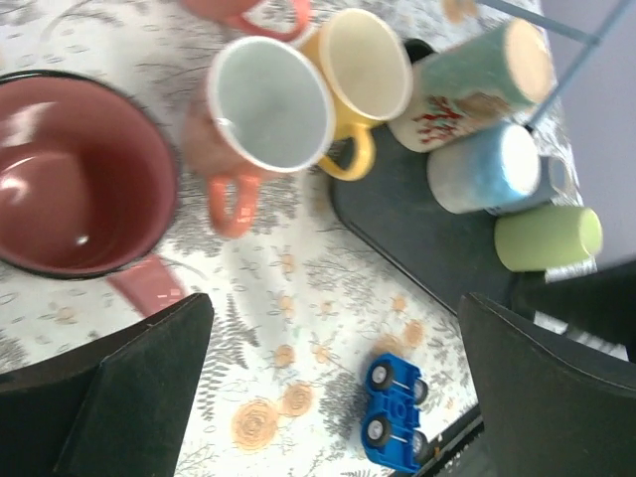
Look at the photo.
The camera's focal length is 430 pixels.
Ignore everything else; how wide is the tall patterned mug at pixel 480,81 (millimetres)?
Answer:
Roughly 77 mm.
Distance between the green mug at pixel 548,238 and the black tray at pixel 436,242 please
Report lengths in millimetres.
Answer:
Roughly 134 mm.
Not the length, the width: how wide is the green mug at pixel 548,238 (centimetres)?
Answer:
Roughly 7.3 cm.
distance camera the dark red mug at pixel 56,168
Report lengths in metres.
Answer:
Roughly 0.268 m.
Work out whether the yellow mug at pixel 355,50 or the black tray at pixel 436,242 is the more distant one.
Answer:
The black tray.
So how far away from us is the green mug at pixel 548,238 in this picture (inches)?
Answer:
Roughly 19.5 in.
